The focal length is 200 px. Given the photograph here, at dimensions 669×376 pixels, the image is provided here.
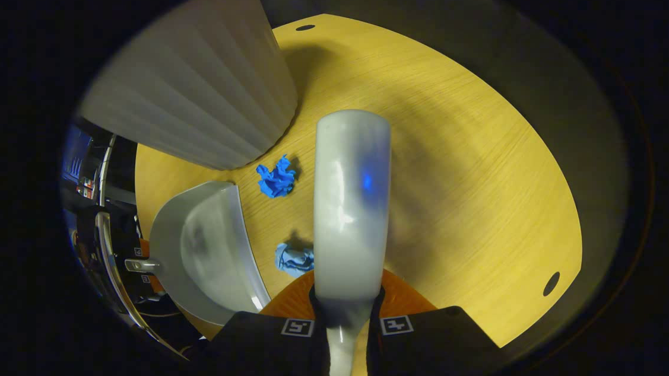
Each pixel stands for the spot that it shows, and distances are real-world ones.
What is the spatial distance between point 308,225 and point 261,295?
0.127 metres

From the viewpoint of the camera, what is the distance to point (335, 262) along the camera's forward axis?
0.088m

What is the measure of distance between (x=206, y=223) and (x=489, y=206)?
367 mm

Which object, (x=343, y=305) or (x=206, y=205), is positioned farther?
(x=206, y=205)

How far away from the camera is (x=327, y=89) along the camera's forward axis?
0.234 m

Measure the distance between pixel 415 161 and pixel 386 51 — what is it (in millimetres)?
242

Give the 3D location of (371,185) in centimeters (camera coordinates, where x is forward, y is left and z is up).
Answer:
(8.6, -1.7, 0.1)

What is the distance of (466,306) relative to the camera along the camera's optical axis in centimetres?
13.8

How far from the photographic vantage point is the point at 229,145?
0.172m

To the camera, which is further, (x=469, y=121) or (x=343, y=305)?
(x=469, y=121)

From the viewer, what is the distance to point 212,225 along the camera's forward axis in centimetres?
22.1

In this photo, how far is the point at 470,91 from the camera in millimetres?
193

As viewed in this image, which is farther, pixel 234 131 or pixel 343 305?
pixel 234 131

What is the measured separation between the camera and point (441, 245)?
16.6 centimetres

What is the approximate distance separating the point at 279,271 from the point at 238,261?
6.2cm

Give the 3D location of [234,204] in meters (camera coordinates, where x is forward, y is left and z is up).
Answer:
(0.220, 0.130, -0.023)

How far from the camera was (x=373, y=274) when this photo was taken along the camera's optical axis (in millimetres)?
89

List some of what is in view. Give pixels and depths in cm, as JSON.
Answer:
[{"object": "bin", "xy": [197, 96], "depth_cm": 9.6}, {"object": "broom", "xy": [351, 204], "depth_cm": 8.6}]
